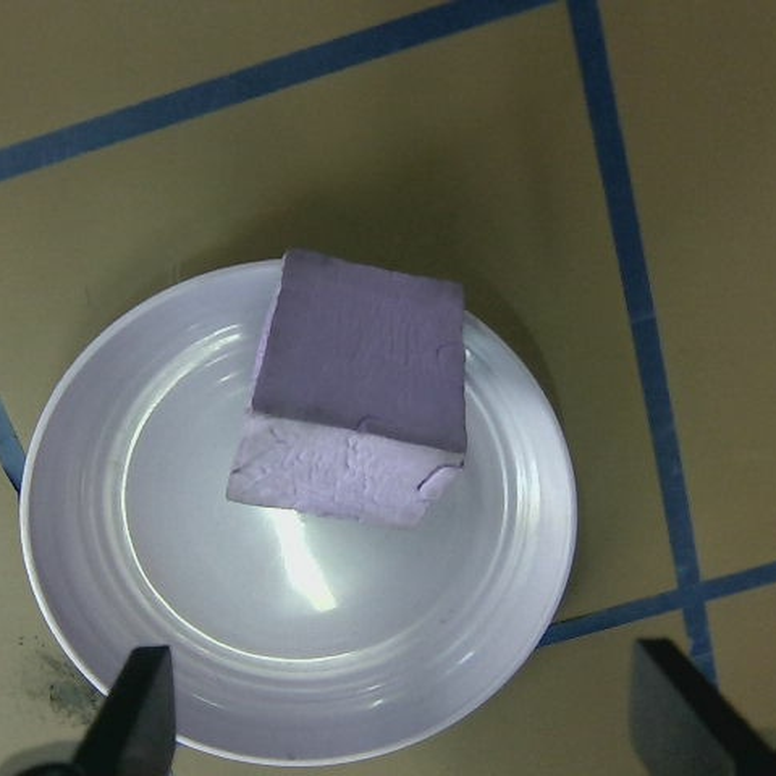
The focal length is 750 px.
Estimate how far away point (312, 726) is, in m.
0.300
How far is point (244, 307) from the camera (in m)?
0.256
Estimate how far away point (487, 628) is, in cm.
29.4
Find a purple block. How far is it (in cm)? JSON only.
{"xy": [358, 388], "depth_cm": 20.0}
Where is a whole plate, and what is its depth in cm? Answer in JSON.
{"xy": [107, 647], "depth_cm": 28.5}
